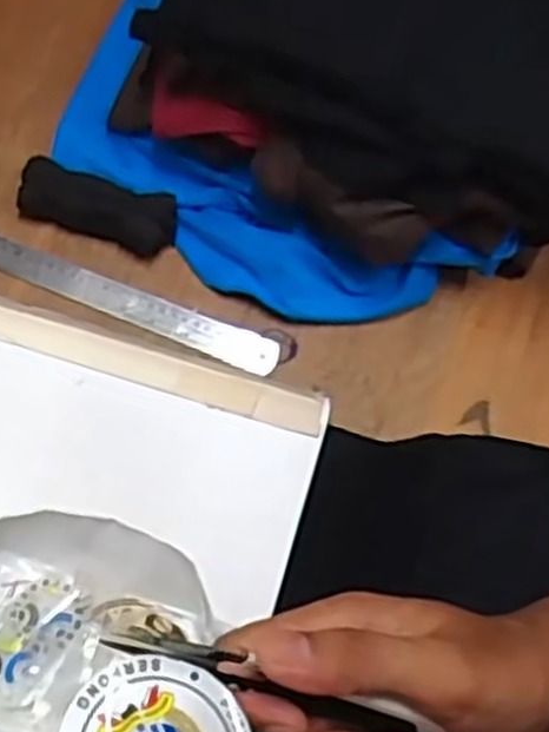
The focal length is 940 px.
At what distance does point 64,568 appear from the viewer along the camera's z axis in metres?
0.503

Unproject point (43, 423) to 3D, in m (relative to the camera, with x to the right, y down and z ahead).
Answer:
(-0.137, 0.034, 0.544)

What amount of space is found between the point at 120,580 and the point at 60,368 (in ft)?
0.448

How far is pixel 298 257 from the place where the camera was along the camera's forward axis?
0.759 m

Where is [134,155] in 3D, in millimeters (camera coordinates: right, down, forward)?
(-117, -171, 796)

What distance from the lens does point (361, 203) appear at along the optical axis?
0.711 m

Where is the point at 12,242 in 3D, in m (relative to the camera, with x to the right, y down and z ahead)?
(-0.217, -0.101, 0.773)

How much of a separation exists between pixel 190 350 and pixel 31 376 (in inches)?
8.38

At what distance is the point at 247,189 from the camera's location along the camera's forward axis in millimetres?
773

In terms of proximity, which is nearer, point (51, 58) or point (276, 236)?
point (276, 236)

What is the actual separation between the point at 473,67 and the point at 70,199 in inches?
18.12

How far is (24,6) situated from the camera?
0.868 m

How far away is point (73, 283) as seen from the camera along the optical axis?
764mm

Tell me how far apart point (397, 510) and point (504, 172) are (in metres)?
0.245

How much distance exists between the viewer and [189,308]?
2.518 ft

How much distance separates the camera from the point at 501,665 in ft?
1.035

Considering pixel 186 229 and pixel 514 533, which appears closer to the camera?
pixel 514 533

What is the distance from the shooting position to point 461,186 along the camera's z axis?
0.694 metres

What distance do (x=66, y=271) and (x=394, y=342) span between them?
270 mm

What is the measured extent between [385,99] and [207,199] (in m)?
0.165
